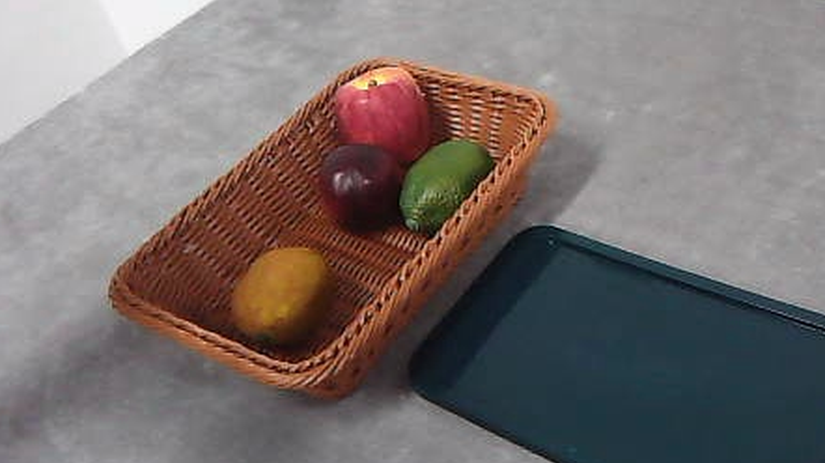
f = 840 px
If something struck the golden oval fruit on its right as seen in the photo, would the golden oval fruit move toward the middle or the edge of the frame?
the edge
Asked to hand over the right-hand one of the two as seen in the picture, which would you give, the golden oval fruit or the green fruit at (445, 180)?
the green fruit
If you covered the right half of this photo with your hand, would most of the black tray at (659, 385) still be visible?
no
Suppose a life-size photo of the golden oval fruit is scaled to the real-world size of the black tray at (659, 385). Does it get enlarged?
yes
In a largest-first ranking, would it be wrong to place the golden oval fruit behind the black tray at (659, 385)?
no
